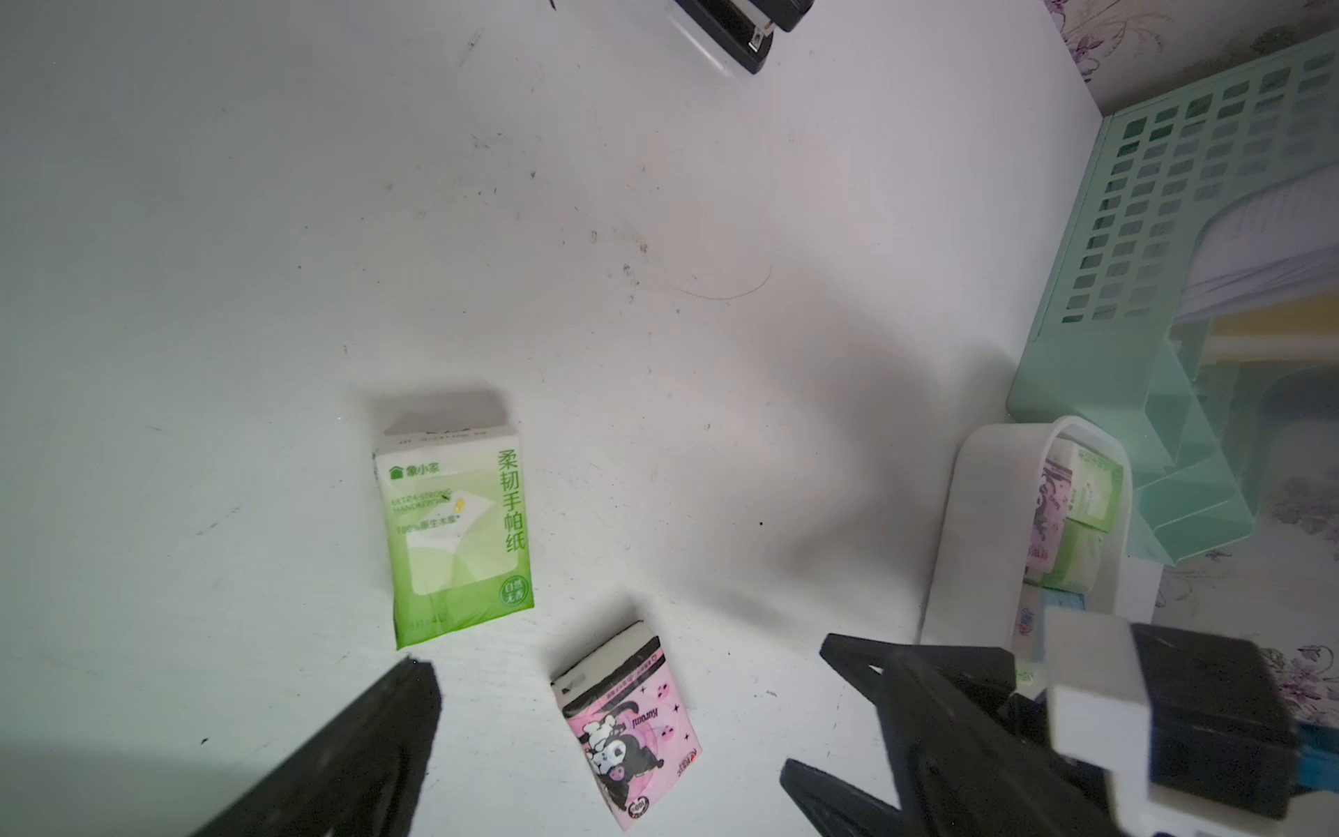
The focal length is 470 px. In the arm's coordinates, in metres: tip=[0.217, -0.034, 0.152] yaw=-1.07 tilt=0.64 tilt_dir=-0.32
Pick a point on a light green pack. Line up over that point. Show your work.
Light green pack: pixel (456, 536)
Where the gripper would land: (528, 527)
Error right in the image ≈ -0.028 m
Error up in the image ≈ 0.001 m
Image right, in the arm's axes = (cos(yaw), sin(yaw)) = (cos(-1.07), sin(-1.07)) = (0.480, -0.877)
Image up, in the arm's axes = (-sin(yaw), cos(yaw)) = (0.877, 0.480)
Move = error right × image right + error up × image up = -0.028 × (0.480, -0.877) + 0.001 × (0.877, 0.480) = (-0.013, 0.025) m
Target = tip + move = (0.217, -0.034) + (-0.013, 0.025) = (0.204, -0.009) m
Length of the move = √((-0.013)² + 0.025²) = 0.028 m
Lined up before the move (within 0.02 m)? 0.028 ≥ 0.02, so no
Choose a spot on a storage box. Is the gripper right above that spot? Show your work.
Storage box: pixel (964, 543)
Where the gripper would land: (528, 527)
Error right in the image ≈ 0.322 m
Error up in the image ≈ -0.054 m
Image right, in the arm's axes = (cos(yaw), sin(yaw)) = (cos(-1.07), sin(-1.07)) = (0.480, -0.877)
Image up, in the arm's axes = (-sin(yaw), cos(yaw)) = (0.877, 0.480)
Move = error right × image right + error up × image up = 0.322 × (0.480, -0.877) + (-0.054) × (0.877, 0.480) = (0.107, -0.308) m
Target = tip + move = (0.217, -0.034) + (0.107, -0.308) = (0.324, -0.342) m
Length of the move = √(0.107² + (-0.308)²) = 0.326 m
Lined up (within 0.02 m)? 0.326 ≥ 0.02, so no
